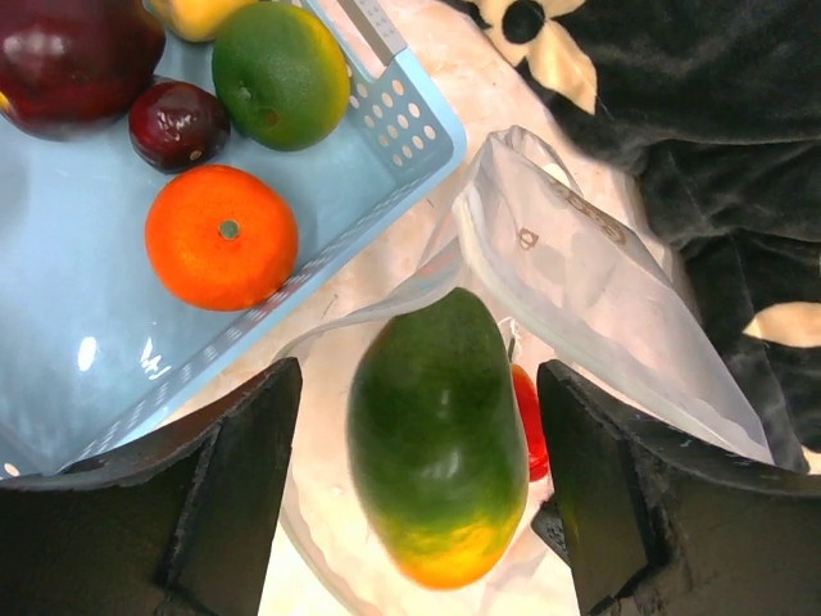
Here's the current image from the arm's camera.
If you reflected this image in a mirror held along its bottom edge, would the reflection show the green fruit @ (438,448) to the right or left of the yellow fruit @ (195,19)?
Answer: right
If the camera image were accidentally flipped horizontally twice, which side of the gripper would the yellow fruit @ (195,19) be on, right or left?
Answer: left
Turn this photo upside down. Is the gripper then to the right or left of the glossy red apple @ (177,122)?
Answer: left
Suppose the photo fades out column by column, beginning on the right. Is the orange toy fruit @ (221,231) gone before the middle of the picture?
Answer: no
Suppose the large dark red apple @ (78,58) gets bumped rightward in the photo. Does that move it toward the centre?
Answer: yes
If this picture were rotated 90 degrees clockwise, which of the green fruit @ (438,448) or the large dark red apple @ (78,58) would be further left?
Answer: the green fruit
